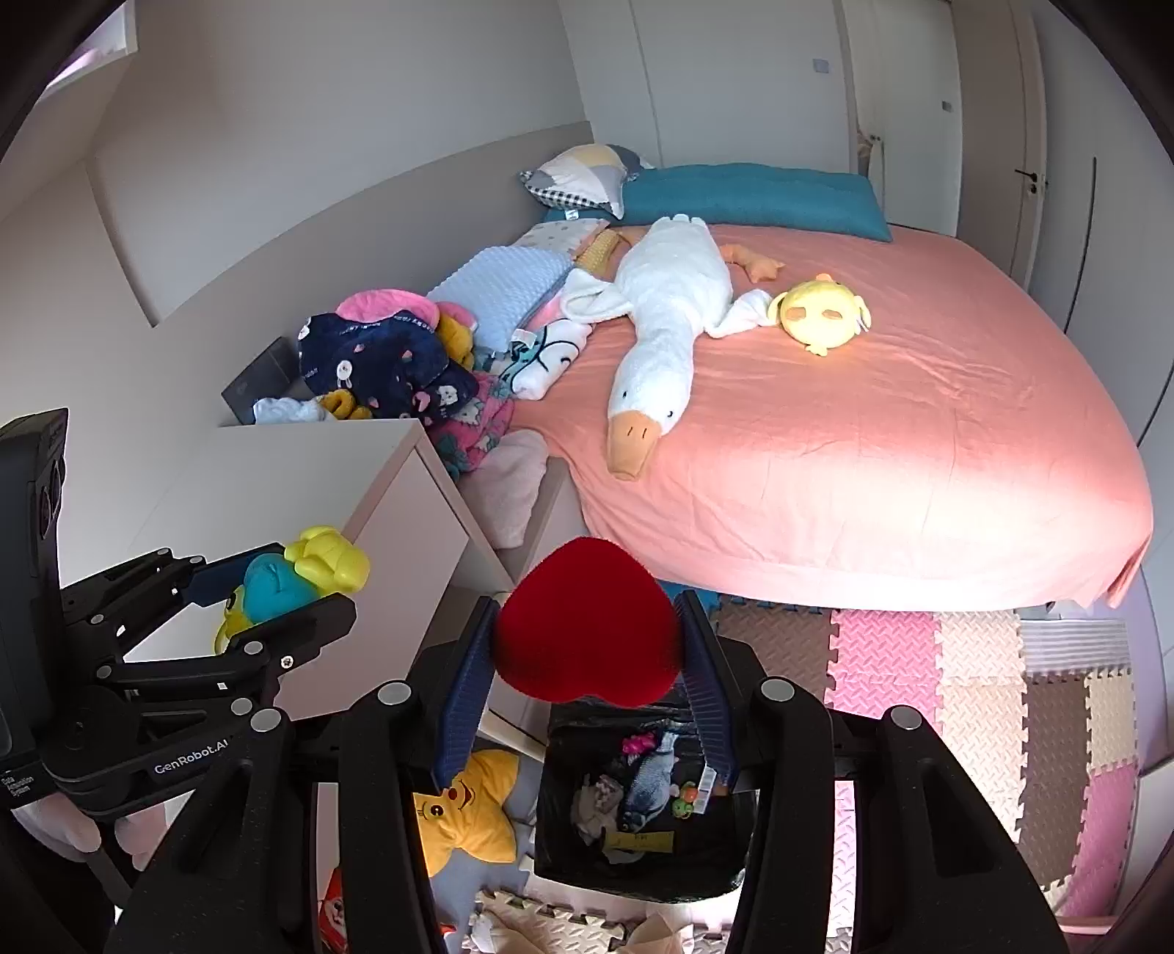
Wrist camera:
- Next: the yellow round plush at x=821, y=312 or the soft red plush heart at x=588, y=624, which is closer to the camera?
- The soft red plush heart
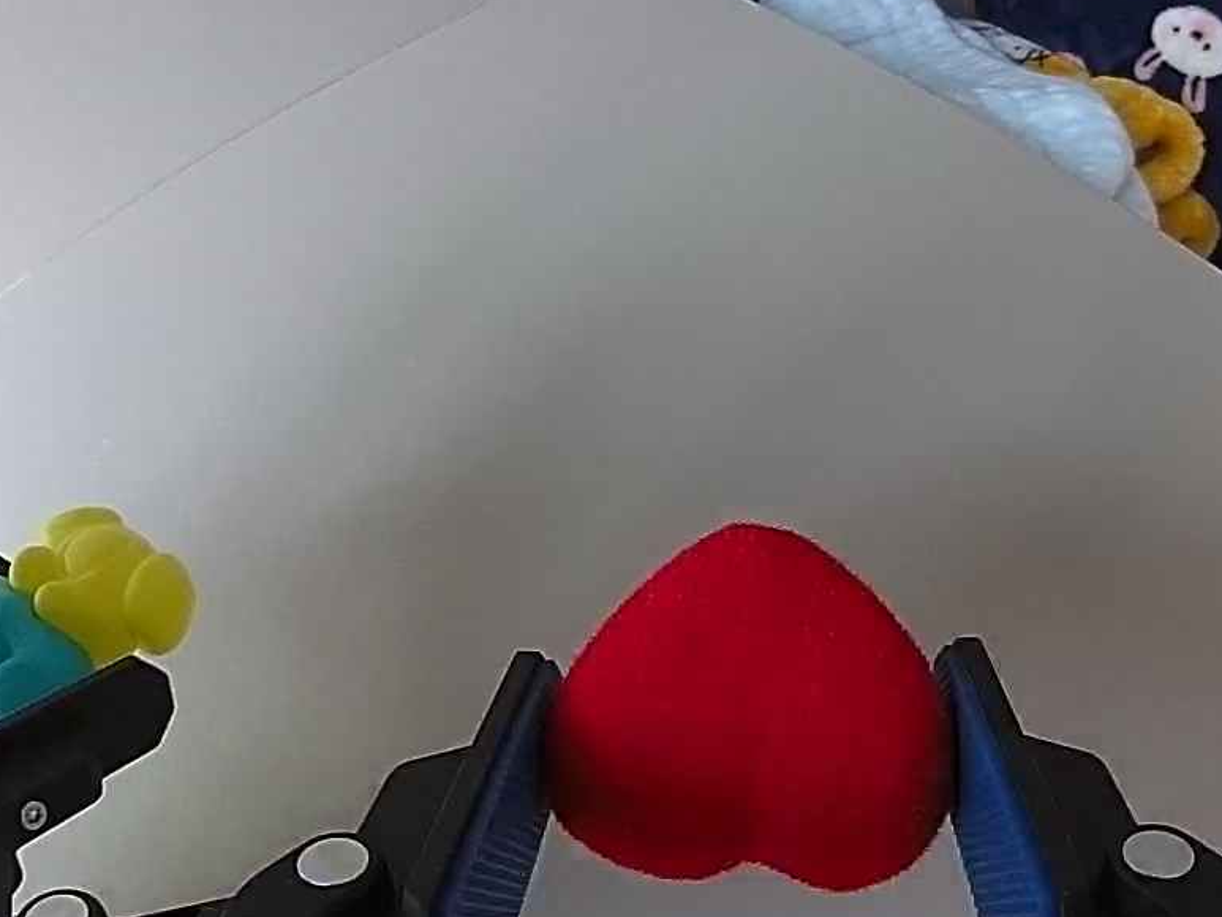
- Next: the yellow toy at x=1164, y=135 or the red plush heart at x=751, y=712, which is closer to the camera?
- The red plush heart
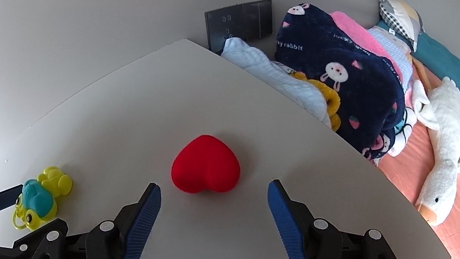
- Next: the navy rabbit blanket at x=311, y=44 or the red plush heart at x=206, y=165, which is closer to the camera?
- The red plush heart
